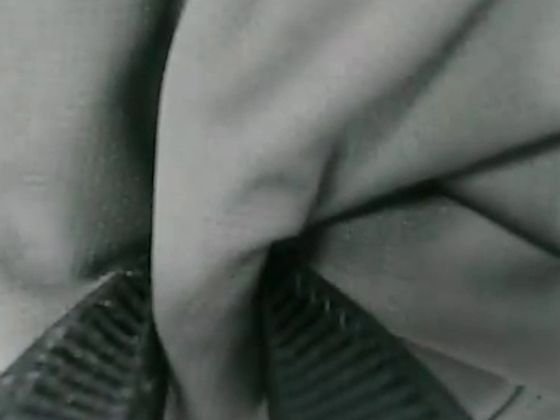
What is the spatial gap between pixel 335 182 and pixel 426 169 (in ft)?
0.05

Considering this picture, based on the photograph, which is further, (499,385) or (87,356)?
(499,385)

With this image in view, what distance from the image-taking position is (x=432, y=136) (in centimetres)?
10.7

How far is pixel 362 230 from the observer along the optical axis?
0.12 metres

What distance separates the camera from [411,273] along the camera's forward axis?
0.393 ft

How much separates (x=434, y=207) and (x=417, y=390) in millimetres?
39

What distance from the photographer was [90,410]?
0.09 m

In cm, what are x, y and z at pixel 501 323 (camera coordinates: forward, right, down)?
(11.9, 3.8, 1.9)

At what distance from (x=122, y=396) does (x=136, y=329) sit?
1.4cm

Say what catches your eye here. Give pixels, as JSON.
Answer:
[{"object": "crumpled olive shirt", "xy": [389, 35]}]

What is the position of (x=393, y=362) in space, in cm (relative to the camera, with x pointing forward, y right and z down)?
(9.6, 1.6, 2.1)

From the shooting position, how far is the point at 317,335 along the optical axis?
10.3cm

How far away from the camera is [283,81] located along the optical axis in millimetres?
100

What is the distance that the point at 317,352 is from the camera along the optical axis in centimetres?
10.0

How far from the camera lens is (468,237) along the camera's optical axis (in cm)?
12.0

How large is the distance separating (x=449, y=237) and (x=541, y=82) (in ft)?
0.10
